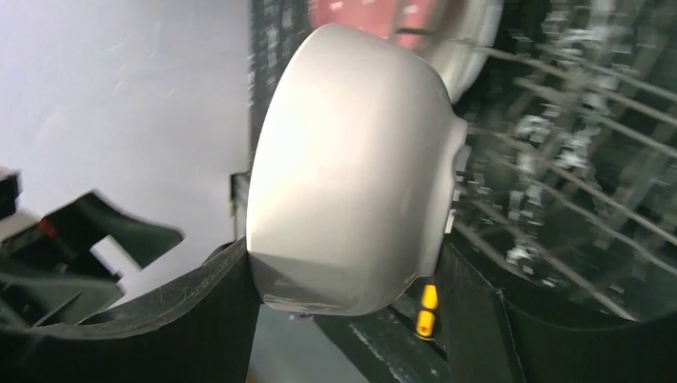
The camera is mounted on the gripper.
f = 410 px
| the surface at (302, 156) depth from viewpoint | 11 cm |
| the surface at (430, 326) camera distance | 38 cm |
| measured distance the surface at (673, 363) to the surface at (325, 323) | 61 cm |
| more remote of the surface at (325, 323) and the surface at (498, 40) | the surface at (325, 323) |
| proximity winner the surface at (61, 267) vs the surface at (673, 363) | the surface at (673, 363) |
| the surface at (302, 156) distance from the surface at (498, 40) | 26 cm |
| the surface at (198, 102) distance from lens | 79 cm |
